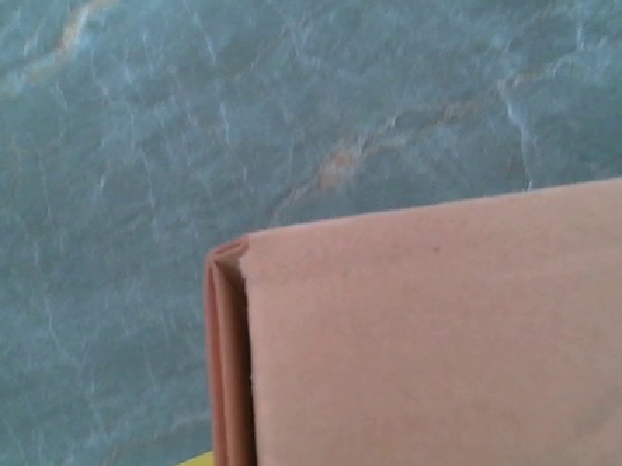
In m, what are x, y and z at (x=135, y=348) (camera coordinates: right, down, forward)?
(-0.056, 0.037, 0.172)

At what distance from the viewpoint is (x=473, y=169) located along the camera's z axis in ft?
0.609

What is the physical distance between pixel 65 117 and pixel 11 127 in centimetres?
2.0

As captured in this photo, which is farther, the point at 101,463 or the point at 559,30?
the point at 559,30

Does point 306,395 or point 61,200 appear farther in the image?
point 61,200

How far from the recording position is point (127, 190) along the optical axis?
0.615 ft

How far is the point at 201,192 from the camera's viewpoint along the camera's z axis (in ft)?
0.611

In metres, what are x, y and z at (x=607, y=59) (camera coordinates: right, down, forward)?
(0.101, -0.059, 0.195)

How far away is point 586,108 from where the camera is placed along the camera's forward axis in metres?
0.190

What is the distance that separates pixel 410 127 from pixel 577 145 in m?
0.055

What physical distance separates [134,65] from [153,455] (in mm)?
136

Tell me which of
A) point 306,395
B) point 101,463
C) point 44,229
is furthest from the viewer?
point 44,229

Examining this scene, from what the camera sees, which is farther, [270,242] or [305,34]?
[305,34]

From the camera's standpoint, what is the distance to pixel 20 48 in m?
0.205

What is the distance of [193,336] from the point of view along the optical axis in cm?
17.3

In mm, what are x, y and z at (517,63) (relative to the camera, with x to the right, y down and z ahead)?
(71, -58, 196)

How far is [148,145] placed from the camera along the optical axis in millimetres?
192

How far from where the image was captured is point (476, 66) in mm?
196

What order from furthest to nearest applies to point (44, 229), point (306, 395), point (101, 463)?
point (44, 229), point (101, 463), point (306, 395)

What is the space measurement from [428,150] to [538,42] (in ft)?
0.184

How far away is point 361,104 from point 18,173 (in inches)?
4.82

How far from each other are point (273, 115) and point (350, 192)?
0.039m

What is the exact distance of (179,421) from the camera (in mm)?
165
